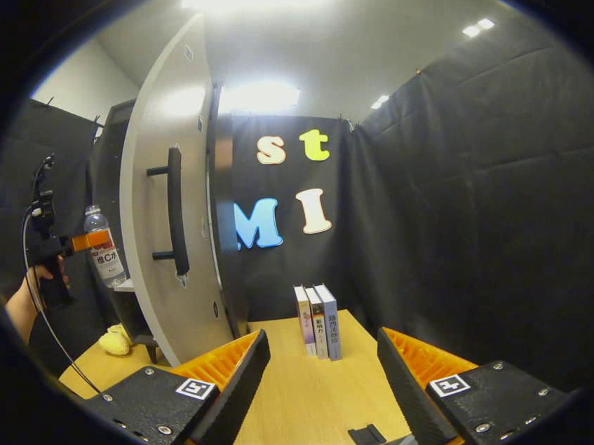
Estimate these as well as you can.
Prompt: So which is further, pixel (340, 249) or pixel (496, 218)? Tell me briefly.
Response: Of pixel (340, 249) and pixel (496, 218), the more distant from the viewpoint is pixel (340, 249).

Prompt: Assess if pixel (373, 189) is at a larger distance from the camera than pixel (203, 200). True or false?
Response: True.

